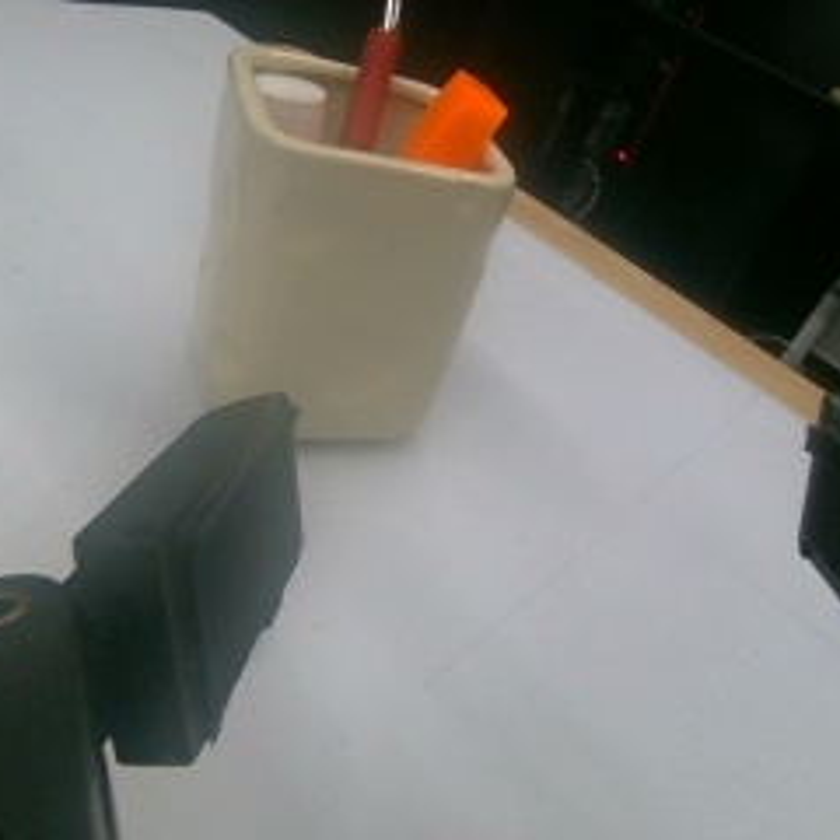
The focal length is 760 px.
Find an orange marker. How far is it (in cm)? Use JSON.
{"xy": [463, 113], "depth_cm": 22.9}
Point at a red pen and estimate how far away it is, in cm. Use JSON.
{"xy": [383, 43], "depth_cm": 24.7}
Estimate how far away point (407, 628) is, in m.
0.225
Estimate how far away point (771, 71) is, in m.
1.010
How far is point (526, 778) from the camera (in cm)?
20.2
